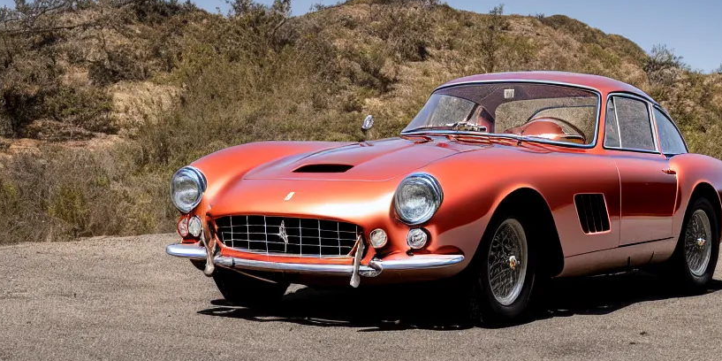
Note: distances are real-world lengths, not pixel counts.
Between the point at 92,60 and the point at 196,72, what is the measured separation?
3828 millimetres

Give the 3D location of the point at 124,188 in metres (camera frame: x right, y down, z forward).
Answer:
(-3.33, 0.12, 14.20)

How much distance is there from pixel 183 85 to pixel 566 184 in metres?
16.1

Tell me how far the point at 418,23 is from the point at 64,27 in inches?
423

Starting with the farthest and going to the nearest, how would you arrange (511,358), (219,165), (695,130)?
1. (695,130)
2. (219,165)
3. (511,358)

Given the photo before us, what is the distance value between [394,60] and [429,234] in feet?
73.9

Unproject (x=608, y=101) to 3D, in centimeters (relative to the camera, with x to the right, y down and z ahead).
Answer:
(173, -55, 705)

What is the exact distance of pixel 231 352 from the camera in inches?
182

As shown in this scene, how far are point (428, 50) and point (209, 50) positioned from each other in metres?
8.25

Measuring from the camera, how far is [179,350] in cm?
462

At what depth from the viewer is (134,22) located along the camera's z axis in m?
28.4

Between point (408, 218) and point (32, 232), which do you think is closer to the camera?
point (408, 218)

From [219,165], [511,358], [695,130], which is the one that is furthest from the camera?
[695,130]

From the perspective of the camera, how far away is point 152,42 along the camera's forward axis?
25.7 metres

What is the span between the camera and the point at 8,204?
1176 cm

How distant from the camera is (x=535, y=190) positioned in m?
5.63

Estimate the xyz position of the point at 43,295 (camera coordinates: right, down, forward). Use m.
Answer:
(-2.00, 0.73, 6.37)

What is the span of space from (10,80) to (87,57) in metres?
4.22

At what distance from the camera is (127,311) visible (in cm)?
584

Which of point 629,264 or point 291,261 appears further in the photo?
point 629,264

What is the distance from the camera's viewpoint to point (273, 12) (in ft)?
82.1

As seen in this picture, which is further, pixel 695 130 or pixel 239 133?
pixel 695 130

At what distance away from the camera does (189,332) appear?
5183 millimetres
